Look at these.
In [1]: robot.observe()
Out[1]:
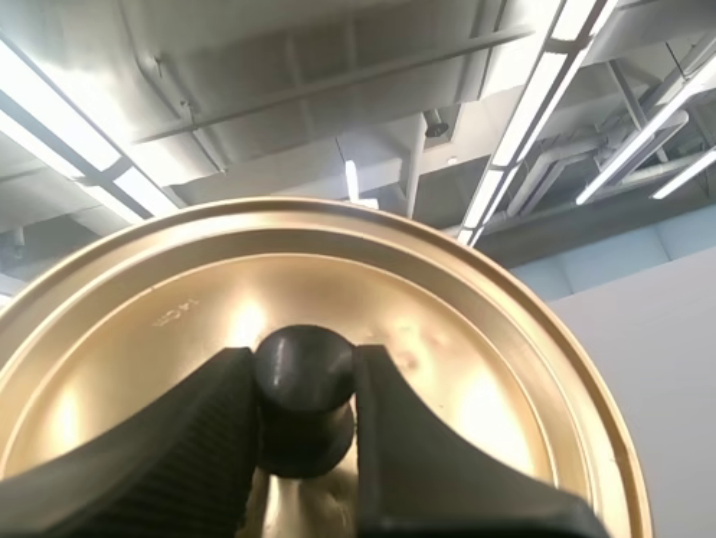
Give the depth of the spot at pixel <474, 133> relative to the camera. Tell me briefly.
Somewhere near 3.13 m.

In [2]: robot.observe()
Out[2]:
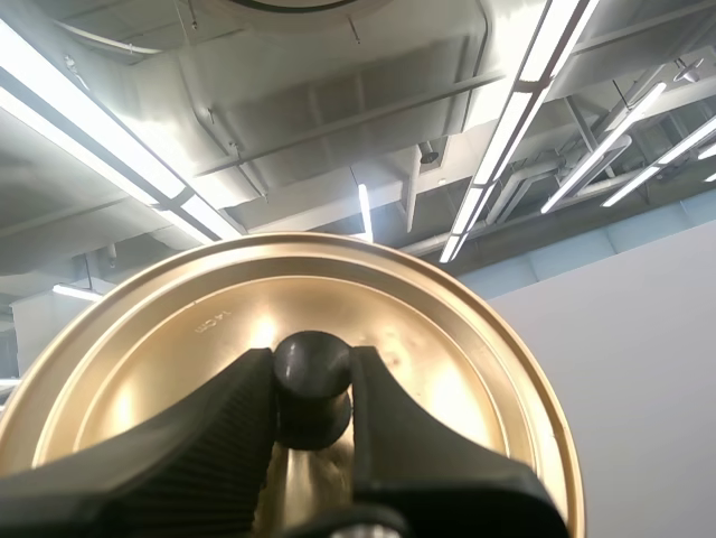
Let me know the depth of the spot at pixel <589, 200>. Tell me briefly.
Maybe 4.65 m.

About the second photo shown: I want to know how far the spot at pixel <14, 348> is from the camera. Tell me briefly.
Estimated at 3.38 m.

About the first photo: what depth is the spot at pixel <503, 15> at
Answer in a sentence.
It's roughly 1.84 m from the lens.

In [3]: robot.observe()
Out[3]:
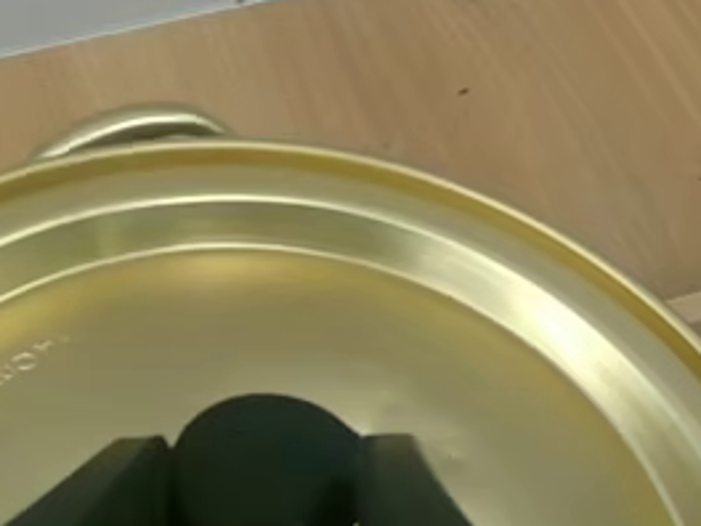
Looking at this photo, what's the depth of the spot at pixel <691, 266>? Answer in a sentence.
The depth is 0.31 m.

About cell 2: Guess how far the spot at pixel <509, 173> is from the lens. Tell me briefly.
Depth: 3.61 m.

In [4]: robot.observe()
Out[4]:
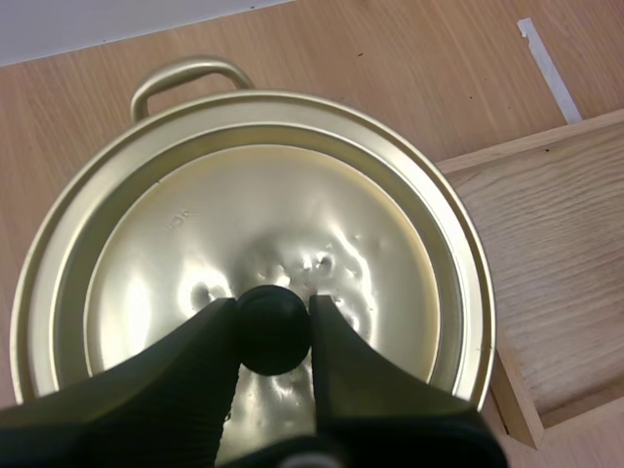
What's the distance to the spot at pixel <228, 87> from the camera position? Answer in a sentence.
It's 0.25 m away.

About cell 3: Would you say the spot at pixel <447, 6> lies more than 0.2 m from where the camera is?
Yes.

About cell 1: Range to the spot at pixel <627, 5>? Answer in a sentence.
The depth is 1.94 m.

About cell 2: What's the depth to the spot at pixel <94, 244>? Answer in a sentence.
I'd say 2.26 m.

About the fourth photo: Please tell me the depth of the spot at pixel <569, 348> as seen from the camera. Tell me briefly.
0.22 m from the camera.

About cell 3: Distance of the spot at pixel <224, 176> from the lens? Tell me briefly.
About 0.18 m from the camera.

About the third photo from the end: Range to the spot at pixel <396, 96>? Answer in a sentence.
The camera is 1.86 m from the spot at pixel <396, 96>.

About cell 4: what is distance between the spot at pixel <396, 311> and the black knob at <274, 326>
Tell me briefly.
Close to 0.06 m.

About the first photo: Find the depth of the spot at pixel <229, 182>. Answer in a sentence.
I'd estimate 2.99 m.

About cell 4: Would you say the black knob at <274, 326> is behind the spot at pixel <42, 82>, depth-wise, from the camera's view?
No.

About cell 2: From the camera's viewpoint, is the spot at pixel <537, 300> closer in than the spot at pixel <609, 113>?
Yes.

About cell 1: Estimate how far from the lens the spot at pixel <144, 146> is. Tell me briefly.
Approximately 1.94 m.

